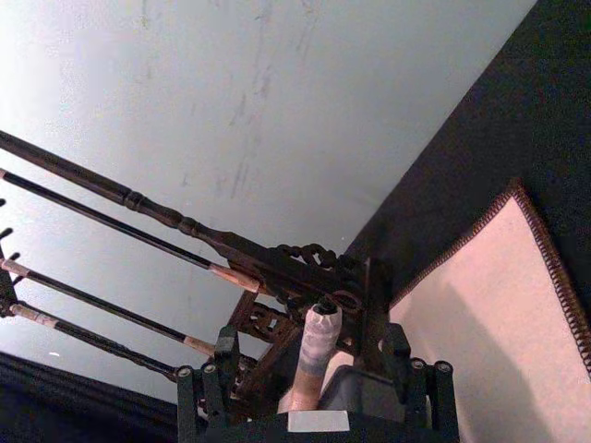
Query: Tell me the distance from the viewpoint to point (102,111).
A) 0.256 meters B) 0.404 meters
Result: B)
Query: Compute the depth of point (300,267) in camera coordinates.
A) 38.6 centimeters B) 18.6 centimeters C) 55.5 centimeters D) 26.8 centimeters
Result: D)
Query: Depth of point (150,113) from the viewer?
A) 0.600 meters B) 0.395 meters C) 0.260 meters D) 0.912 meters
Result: B)
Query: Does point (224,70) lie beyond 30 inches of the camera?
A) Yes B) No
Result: B)
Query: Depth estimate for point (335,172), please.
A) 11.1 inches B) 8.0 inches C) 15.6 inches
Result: C)
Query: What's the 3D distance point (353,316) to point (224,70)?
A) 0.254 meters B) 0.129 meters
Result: A)
